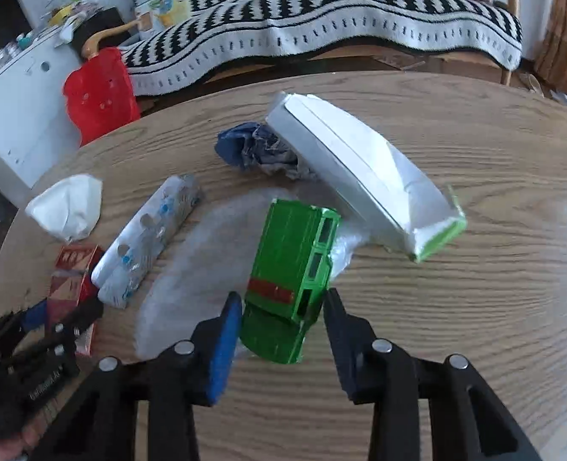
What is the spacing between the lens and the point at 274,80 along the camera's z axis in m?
0.272

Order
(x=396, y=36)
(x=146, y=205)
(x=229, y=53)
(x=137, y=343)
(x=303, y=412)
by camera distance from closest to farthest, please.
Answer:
(x=303, y=412) → (x=137, y=343) → (x=146, y=205) → (x=396, y=36) → (x=229, y=53)

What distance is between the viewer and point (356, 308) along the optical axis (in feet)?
0.419

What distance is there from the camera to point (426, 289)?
0.405ft

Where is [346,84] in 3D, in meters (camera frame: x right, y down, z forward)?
(0.066, -0.155, 0.239)

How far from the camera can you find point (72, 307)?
138 millimetres

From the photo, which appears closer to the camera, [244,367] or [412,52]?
[244,367]

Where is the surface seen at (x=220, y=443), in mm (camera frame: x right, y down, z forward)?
(-34, 114, 102)

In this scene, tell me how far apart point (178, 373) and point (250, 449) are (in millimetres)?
82

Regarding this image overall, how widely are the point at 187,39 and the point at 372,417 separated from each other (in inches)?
36.59

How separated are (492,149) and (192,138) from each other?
11.22 inches

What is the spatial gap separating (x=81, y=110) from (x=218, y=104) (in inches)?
32.89

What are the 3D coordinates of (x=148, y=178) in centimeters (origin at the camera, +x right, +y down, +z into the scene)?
(-13.2, -5.1, 22.7)

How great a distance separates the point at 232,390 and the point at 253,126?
16.3 centimetres

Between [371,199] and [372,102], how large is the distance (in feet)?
0.515

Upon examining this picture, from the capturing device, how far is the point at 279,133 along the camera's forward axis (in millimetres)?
119

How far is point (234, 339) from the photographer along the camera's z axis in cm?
9.2

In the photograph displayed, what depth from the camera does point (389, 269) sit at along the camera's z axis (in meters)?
0.134

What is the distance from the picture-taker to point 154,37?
25.85 inches

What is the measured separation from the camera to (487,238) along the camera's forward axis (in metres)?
0.127

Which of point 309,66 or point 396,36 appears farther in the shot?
point 309,66

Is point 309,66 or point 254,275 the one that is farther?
point 309,66

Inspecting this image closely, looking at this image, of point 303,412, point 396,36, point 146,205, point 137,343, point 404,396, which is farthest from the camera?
point 396,36
